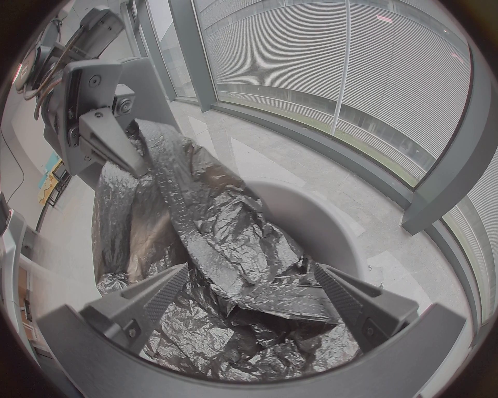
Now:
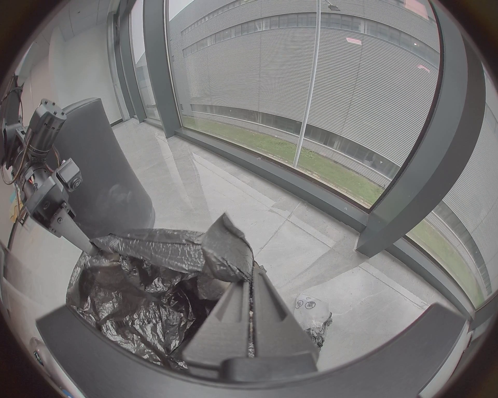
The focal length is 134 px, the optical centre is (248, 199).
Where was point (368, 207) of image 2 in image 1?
[413, 185]
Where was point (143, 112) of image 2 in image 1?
[173, 92]
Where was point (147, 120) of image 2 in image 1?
[178, 98]
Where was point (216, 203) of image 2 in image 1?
[265, 169]
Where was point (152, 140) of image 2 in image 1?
[187, 115]
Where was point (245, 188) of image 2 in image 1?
[294, 157]
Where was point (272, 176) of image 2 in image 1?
[320, 146]
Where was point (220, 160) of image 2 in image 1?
[263, 130]
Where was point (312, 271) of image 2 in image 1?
[363, 241]
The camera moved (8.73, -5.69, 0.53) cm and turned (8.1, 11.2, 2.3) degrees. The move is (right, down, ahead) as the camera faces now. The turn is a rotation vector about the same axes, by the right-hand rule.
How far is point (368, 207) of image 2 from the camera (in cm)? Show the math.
Same point in image 1: (413, 185)
Lens distortion: too large to triangulate
Depth by eye ≈ 40.8 cm
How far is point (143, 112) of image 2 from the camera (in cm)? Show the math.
Same point in image 1: (173, 92)
Lens distortion: too large to triangulate
Depth by eye ≈ 148.1 cm
